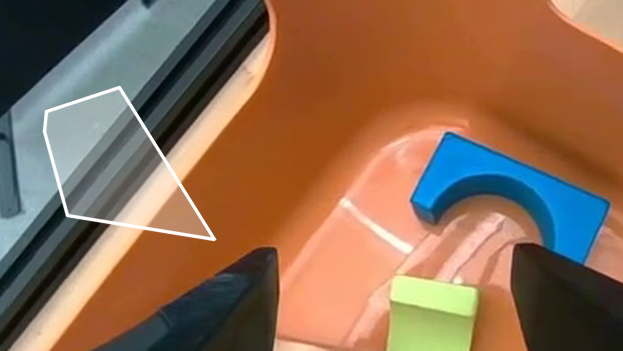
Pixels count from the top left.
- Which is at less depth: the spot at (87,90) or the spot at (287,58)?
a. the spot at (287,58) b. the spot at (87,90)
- a.
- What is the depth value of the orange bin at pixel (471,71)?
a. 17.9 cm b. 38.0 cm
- a.
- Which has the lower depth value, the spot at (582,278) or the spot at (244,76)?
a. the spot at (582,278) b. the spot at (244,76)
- a.
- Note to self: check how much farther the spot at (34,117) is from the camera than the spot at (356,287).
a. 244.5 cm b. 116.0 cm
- b.
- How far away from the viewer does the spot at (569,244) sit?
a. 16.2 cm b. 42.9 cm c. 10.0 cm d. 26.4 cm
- a.
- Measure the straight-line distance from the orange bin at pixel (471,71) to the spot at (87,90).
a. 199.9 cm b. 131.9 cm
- b.
